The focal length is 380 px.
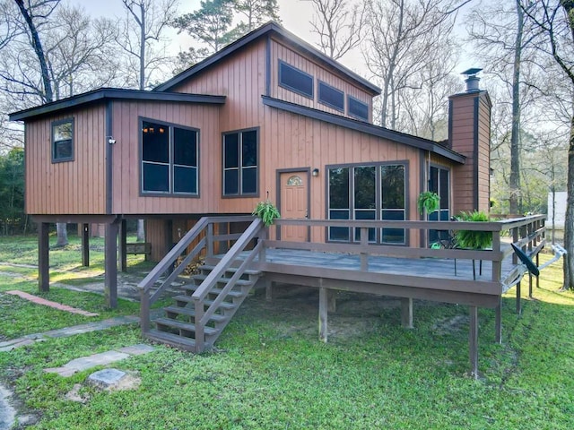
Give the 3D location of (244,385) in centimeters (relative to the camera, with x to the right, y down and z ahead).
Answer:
(-48, 194, 434)

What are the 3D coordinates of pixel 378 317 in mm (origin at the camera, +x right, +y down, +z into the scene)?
(1792, 2002, 7441)

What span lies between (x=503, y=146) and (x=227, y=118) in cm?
2157

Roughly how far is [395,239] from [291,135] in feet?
11.6

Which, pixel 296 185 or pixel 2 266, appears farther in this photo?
pixel 2 266

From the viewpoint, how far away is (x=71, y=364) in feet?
16.0

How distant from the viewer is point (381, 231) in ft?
26.6

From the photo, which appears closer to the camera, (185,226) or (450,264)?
(450,264)

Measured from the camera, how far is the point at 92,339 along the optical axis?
598cm

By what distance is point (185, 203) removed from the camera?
9.58m

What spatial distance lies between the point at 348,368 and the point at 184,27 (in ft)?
77.2

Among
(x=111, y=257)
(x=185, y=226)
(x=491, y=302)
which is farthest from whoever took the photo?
(x=185, y=226)

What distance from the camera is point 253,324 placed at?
6.88 m

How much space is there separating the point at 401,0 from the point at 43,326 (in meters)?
19.2

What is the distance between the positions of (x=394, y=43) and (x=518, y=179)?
8.94 m

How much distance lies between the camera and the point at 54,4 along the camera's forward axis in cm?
1683

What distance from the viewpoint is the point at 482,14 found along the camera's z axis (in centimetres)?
1034

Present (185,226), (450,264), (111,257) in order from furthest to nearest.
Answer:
(185,226) → (111,257) → (450,264)

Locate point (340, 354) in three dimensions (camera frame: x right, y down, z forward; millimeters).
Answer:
(770, 2011, 5504)

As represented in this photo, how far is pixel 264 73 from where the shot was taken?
32.5 ft

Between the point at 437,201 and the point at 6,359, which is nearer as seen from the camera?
the point at 6,359

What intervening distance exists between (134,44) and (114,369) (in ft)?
72.5

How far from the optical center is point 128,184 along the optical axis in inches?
326
